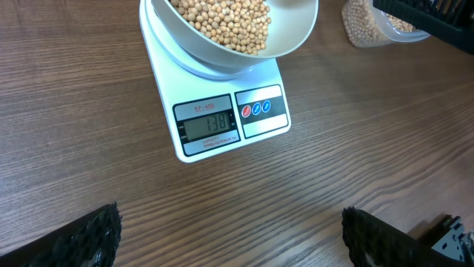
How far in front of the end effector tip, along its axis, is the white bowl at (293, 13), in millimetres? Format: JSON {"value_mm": 218}
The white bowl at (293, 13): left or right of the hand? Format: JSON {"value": "right"}
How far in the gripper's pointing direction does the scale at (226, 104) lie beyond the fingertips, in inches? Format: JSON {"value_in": 7.3}
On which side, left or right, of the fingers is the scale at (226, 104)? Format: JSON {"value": "left"}
